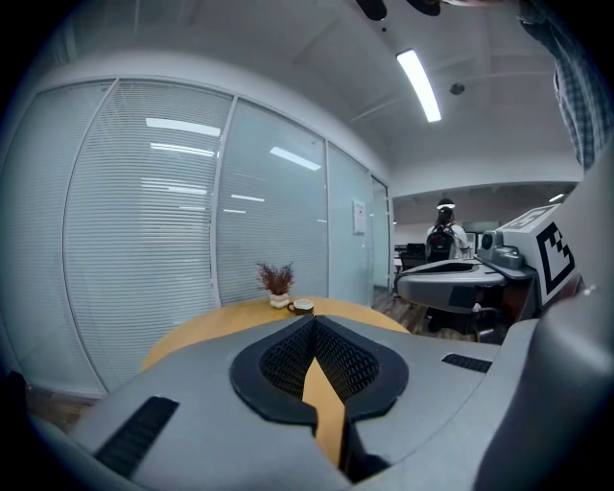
In terms of distance to the camera, between the point at x=371, y=125 and the point at x=406, y=237 the larger belongs to the point at x=406, y=237.
The point at x=374, y=245 sits 230 cm from the camera.
Between the point at x=415, y=236 and the point at x=332, y=138, the nearer to the camera turns out to be the point at x=332, y=138.
